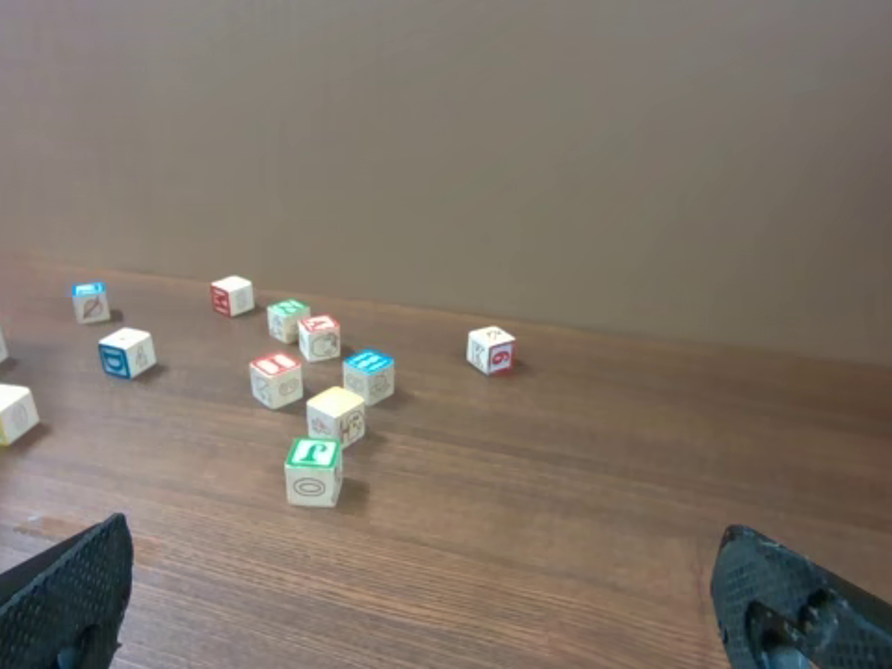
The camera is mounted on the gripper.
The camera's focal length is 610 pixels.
From the camera's view, which side of the small wooden cube at column 2, row 417 should I push, left or right, to slide it away from the red-faced cube at column 489, row 342?
Right.
If the robot finishes with the red-faced cube at column 489, row 342 and moves on to the small wooden cube at column 2, row 417, is its sideways motion in the image to the right or left?
Left.
